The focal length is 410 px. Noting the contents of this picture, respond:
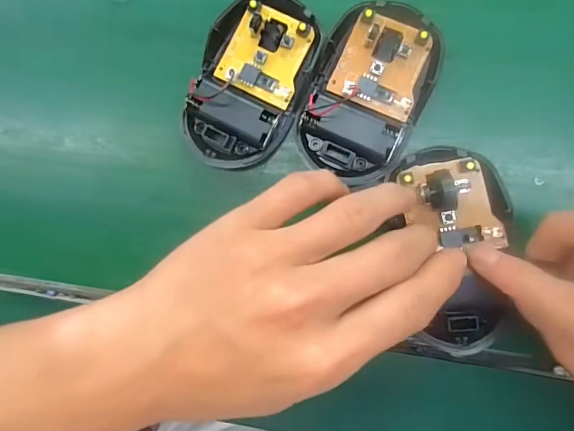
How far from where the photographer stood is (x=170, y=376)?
0.156 m

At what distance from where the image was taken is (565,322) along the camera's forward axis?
6.35 inches

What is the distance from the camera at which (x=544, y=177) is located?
207 mm

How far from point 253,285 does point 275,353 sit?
2.4 centimetres

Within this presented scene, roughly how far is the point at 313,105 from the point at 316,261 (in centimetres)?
8.8

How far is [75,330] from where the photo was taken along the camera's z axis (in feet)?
0.540

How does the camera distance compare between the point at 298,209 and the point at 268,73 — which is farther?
the point at 268,73

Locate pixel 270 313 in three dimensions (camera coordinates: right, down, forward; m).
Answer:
(-0.006, 0.033, 0.144)

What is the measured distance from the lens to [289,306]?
144mm

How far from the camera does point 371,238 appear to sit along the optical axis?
164mm

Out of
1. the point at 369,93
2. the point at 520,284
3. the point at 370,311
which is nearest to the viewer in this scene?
the point at 370,311

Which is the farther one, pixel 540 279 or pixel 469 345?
pixel 469 345

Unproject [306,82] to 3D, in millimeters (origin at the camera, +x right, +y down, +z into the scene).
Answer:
(11, -72, 214)

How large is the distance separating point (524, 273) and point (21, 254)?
2.848 feet

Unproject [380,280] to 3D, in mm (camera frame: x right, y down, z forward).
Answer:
(35, 24, 156)

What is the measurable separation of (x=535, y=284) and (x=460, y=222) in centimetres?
4.4

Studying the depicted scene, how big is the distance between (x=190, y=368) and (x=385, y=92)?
156 mm

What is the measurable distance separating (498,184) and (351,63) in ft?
0.312

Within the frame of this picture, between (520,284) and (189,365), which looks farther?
(520,284)

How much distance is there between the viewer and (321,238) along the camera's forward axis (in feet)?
0.510

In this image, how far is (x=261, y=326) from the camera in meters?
0.145

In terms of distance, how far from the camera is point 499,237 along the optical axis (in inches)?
7.93

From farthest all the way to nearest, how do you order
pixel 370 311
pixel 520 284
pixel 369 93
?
pixel 369 93 > pixel 520 284 > pixel 370 311
